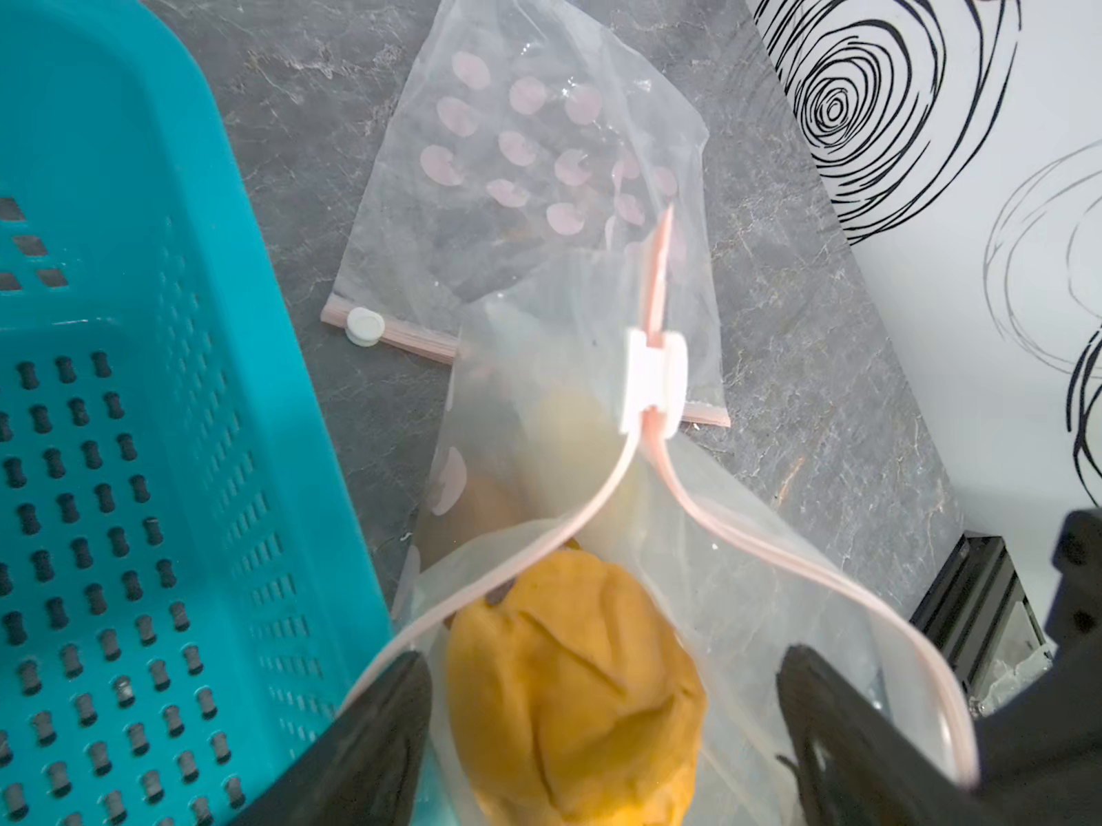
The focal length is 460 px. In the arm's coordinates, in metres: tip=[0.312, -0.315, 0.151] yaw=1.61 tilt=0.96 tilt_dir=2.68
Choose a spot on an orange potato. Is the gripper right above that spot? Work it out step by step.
Orange potato: at (574, 686)
Spot straight below the gripper: (576, 671)
Offset right in the image ≈ 0.000 m
Offset up in the image ≈ -0.003 m
Image right, in the arm's axes = (cos(yaw), sin(yaw)) = (cos(1.61), sin(1.61)) = (-0.039, 0.999)
Image up, in the arm's axes = (-sin(yaw), cos(yaw)) = (-0.999, -0.039)
Move = offset right · image right + offset up · image up = 0.000 · (-0.039, 0.999) + (-0.003) · (-0.999, -0.039) = (0.003, 0.000) m
New position = tip + move = (0.312, -0.315) + (0.003, 0.000) = (0.315, -0.315) m
Length of the move = √(0.003² + 0.000²) = 0.003 m
Lined up (within 0.02 m)? 0.003 < 0.02, so yes
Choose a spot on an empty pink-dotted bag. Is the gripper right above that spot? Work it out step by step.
Empty pink-dotted bag: at (518, 179)
Spot straight below the gripper: (576, 671)
Offset right in the image ≈ 0.028 m (measured parallel to the ground, though from here the point appears left of the landing spot)
Offset up in the image ≈ 0.248 m
Image right, in the arm's axes = (cos(yaw), sin(yaw)) = (cos(1.61), sin(1.61)) = (-0.039, 0.999)
Image up, in the arm's axes = (-sin(yaw), cos(yaw)) = (-0.999, -0.039)
Move = offset right · image right + offset up · image up = 0.028 · (-0.039, 0.999) + 0.248 · (-0.999, -0.039) = (-0.249, 0.018) m
New position = tip + move = (0.312, -0.315) + (-0.249, 0.018) = (0.063, -0.297) m
Length of the move = √((-0.249)² + 0.018²) = 0.250 m
Lined up (within 0.02 m)? 0.250 ≥ 0.02, so no
